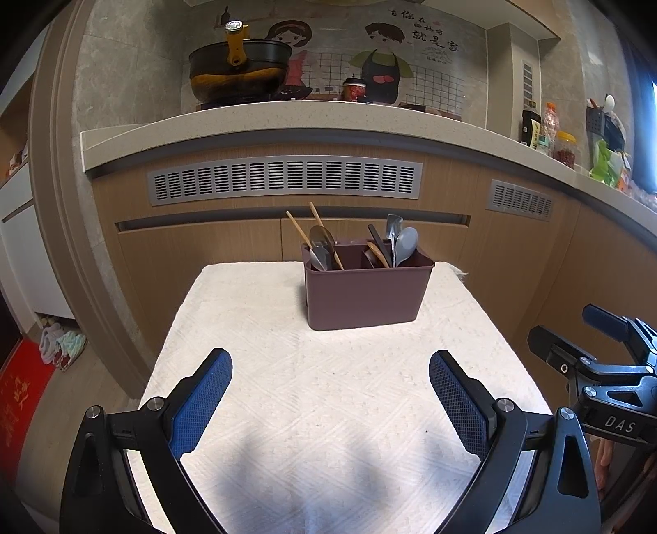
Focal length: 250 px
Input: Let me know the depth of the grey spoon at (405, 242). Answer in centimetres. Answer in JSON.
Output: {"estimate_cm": 38.0}
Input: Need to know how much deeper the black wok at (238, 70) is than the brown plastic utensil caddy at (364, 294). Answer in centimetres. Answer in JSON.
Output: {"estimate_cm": 9.4}
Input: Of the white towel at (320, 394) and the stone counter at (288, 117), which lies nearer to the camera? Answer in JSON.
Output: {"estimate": "white towel"}
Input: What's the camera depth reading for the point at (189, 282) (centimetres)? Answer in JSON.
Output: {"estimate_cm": 55.6}
